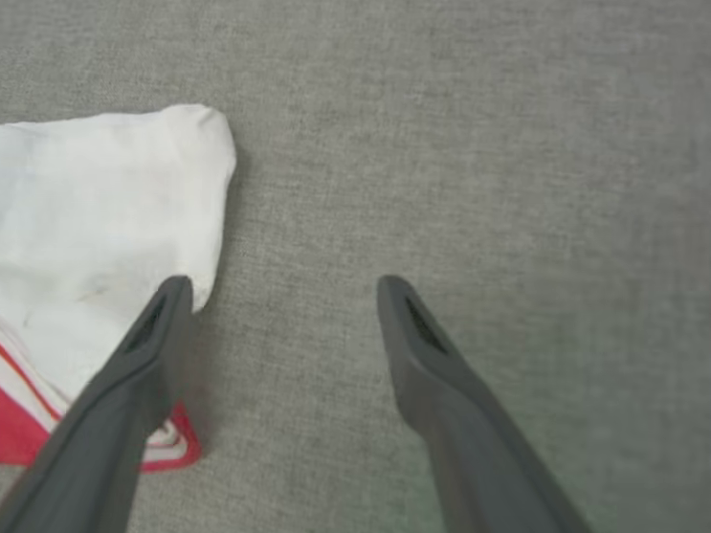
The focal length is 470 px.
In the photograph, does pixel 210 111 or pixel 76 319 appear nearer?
pixel 76 319

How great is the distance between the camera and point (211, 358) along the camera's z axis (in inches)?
5.56

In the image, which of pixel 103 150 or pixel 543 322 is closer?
pixel 543 322

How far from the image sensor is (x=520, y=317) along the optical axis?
136 millimetres

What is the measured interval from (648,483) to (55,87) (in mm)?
238

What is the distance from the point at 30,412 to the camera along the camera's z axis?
0.413ft

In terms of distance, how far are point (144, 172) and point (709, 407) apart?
0.178 metres

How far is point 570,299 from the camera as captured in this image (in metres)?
0.136

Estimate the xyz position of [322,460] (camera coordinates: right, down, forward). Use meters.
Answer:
(-0.010, 0.055, 0.133)

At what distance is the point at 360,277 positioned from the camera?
142 millimetres

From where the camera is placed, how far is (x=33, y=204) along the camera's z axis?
15.4cm

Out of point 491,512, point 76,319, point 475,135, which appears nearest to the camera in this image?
point 491,512

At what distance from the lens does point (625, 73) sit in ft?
0.495

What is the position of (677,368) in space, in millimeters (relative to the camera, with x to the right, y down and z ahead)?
(81, 26, 130)

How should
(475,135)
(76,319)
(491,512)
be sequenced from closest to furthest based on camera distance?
(491,512), (76,319), (475,135)

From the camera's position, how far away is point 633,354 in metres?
0.132

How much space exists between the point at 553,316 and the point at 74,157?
0.557 feet

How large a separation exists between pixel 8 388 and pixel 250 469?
79mm

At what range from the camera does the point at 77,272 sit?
142 mm

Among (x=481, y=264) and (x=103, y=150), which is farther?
(x=103, y=150)

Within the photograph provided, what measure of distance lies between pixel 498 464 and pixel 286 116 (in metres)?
0.126

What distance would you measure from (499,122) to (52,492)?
0.480 feet

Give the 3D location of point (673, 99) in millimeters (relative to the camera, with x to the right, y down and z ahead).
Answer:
(91, -48, 147)
